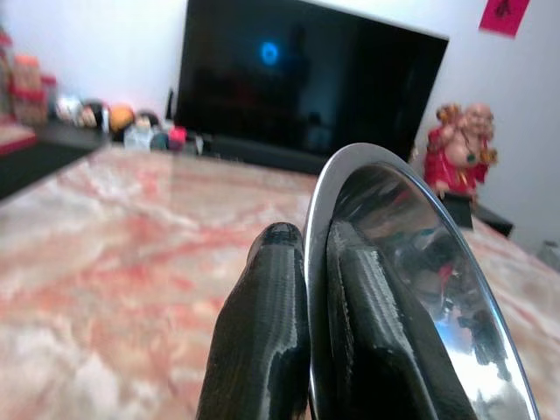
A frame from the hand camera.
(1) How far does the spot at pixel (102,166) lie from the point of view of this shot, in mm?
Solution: Approximately 650 mm.
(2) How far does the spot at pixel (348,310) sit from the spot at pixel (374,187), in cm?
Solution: Approximately 10.3 cm.
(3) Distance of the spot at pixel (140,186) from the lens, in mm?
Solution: Approximately 590 mm.
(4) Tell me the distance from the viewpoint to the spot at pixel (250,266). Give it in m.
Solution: Approximately 0.074 m.
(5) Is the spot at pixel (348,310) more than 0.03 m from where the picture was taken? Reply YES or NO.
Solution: YES.
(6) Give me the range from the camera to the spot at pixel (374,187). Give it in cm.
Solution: Approximately 15.9 cm.
